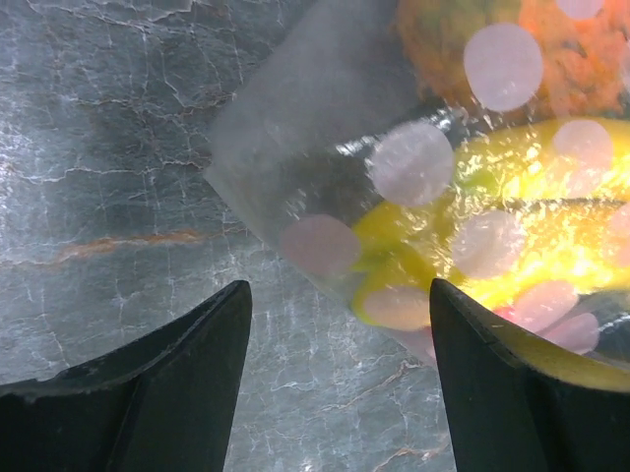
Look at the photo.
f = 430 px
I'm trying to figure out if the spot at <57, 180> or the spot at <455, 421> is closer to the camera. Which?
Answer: spot at <455, 421>
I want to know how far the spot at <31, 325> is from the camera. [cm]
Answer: 17.2
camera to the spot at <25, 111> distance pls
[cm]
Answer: 15.7
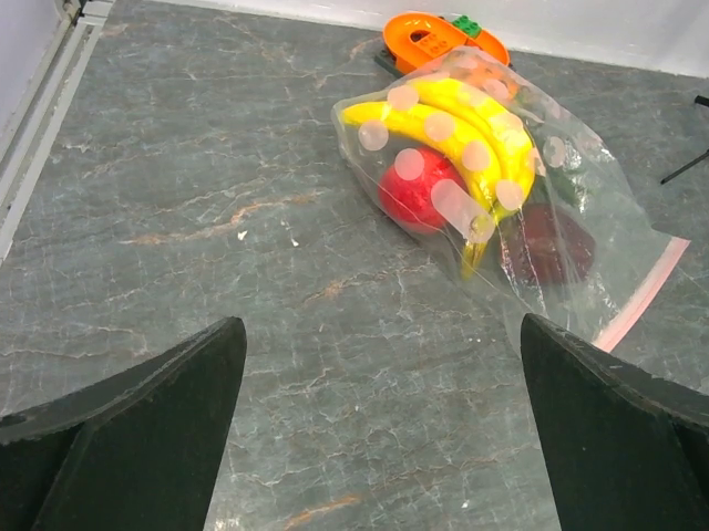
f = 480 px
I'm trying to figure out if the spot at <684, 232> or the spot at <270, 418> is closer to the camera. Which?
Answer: spot at <270, 418>
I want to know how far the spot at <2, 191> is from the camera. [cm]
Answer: 43.7
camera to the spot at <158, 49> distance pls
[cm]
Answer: 54.2
